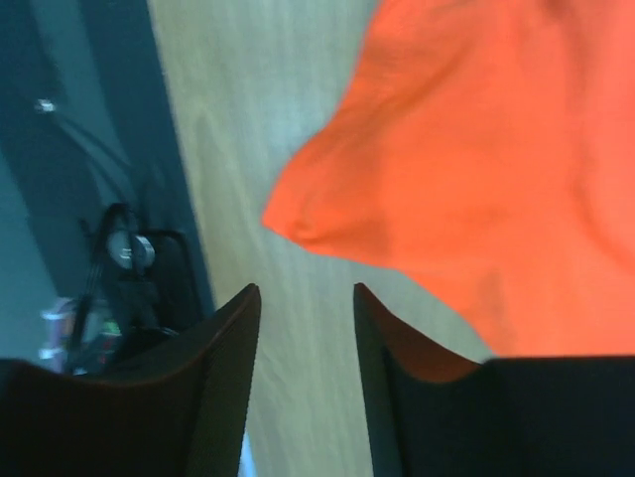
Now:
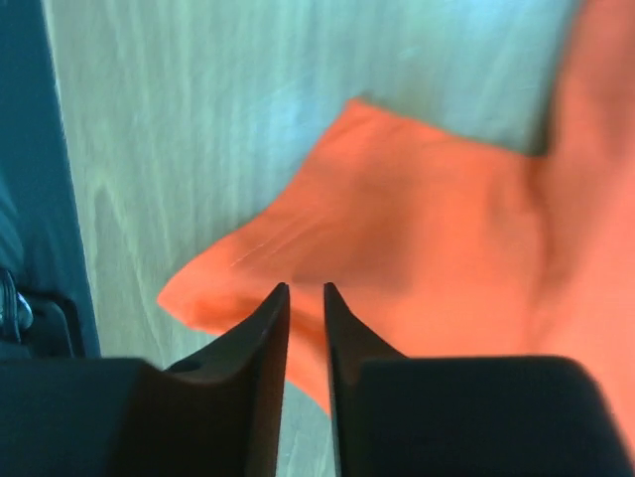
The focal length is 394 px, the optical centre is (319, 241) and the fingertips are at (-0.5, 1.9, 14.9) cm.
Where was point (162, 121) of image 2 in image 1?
[249, 36]
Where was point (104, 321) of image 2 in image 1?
[212, 246]
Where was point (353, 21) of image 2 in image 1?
out of view
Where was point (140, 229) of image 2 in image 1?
[237, 144]
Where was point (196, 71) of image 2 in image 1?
out of view
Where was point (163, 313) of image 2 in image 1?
[266, 229]
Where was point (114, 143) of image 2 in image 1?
[209, 68]
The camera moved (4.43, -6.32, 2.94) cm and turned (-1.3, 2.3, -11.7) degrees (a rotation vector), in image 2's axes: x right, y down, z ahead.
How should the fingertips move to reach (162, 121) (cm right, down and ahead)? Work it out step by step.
In image 1: (249, 36)
Lens distortion: small
Without the rotation = (249, 36) rotated by (1.3, -2.3, 11.7) degrees = (277, 12)
Disparity in x = 277 - 162 = 115 px
Pixels from centre = 277 - 319 = -42 px
Depth = (focal length * move right - pixels from centre * move ahead) / disparity = (394 * 4.43 - (-42) * 2.94) / 115 = (1745.42 - (-123.48)) / 115 = 1868.9 / 115 = 16.3 cm
Right of the camera = (x - centre x) * depth / focal length = (162 - 319) * 16.3 / 394 = -6.5 cm
Down from the camera = (y - centre y) * depth / focal length = (121 - 241) * 16.3 / 394 = -5.0 cm
Offset = (right, down, depth) - fingertips = (-6.5, -5.0, 16.3) - (-0.5, 1.9, 14.9) = (-6.0, -6.9, 1.4) cm
If I closed now, would that point be between the fingertips? no
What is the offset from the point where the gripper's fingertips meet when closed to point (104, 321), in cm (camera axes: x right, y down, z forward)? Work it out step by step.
In image 1: (212, 246)
Lens distortion: small
Without the rotation = (212, 246) rotated by (1.3, -2.3, 11.7) degrees = (197, 213)
Disparity in y = 213 - 321 = -108 px
Pixels from centre = 213 - 241 = -28 px
Depth = (focal length * move down - pixels from centre * move ahead) / disparity = (394 * (-6.32) - (-28) * 2.94) / (-108) = (-2490.08 - (-82.32)) / (-108) = -2407.76 / (-108) = 22.3 cm
Right of the camera = (x - centre x) * depth / focal length = (104 - 319) * 22.3 / 394 = -12.2 cm
Down from the camera = (y - centre y) * depth / focal length = (321 - 241) * 22.3 / 394 = 4.5 cm
Offset = (right, down, depth) - fingertips = (-12.2, 4.5, 22.3) - (-0.5, 1.9, 14.9) = (-11.7, 2.6, 7.4) cm
If I closed now, would that point be between the fingertips? no
